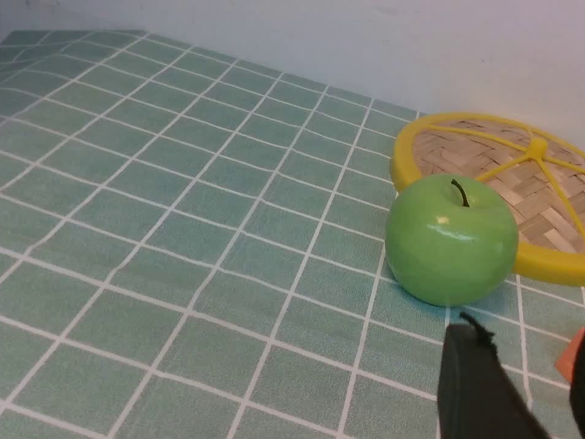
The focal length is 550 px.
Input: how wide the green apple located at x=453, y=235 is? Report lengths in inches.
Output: Best guess: 3.0 in.
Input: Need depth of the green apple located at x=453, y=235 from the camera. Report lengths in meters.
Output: Somewhere near 0.310 m.
